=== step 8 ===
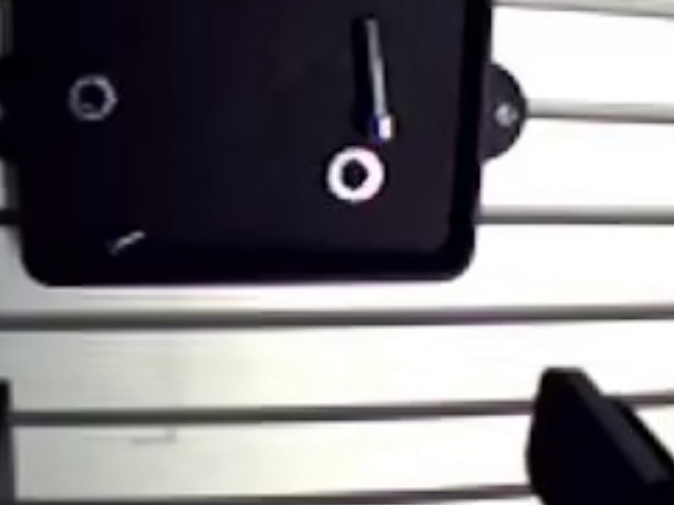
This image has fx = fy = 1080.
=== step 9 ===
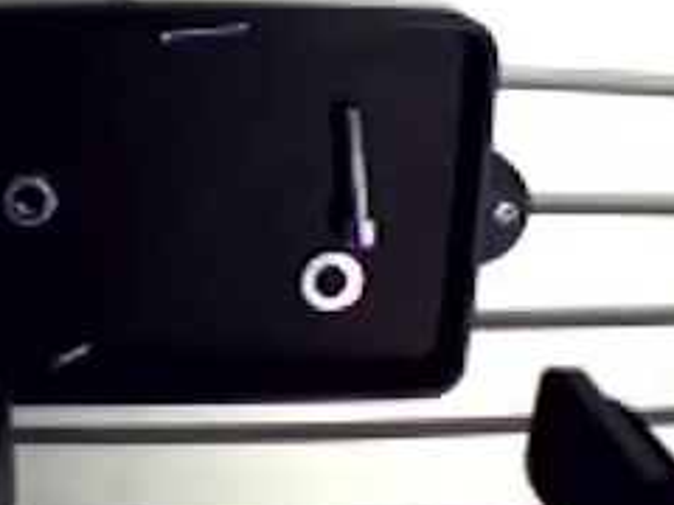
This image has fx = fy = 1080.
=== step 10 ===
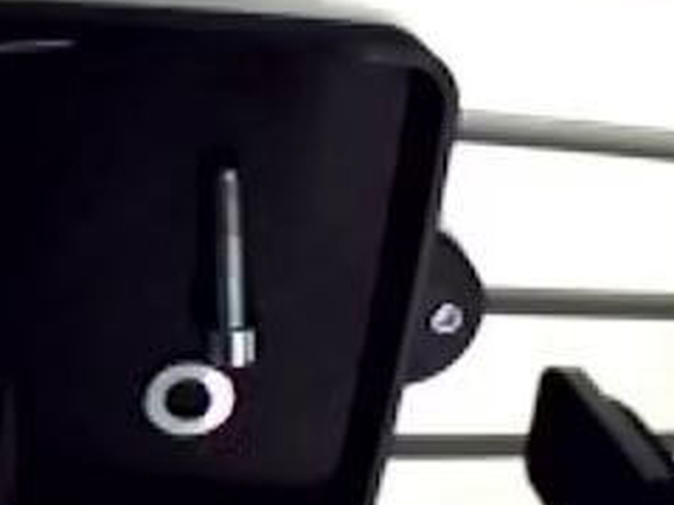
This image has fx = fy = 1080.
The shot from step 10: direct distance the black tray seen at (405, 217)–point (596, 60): 0.067 m
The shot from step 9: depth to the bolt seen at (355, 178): 0.396 m
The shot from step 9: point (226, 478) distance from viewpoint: 0.446 m
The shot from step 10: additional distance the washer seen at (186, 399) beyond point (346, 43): 0.040 m
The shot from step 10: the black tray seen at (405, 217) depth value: 0.273 m
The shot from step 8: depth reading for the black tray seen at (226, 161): 0.458 m
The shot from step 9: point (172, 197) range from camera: 0.391 m
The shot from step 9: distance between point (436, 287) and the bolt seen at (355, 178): 0.061 m
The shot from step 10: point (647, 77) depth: 0.283 m
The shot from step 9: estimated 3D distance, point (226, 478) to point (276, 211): 0.121 m
